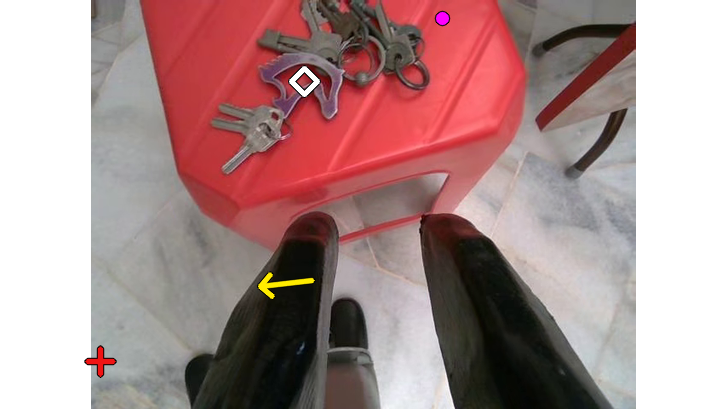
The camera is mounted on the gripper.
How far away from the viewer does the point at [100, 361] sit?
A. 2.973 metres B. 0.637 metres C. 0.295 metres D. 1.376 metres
B. 0.637 metres
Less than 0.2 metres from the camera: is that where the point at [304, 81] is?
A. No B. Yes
A. No
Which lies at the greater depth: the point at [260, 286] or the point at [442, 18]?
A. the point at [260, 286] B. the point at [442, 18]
B. the point at [442, 18]
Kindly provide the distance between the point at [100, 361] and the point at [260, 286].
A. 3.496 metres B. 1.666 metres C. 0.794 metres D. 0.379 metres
C. 0.794 metres
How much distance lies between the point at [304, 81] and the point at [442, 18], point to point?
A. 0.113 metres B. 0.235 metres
A. 0.113 metres
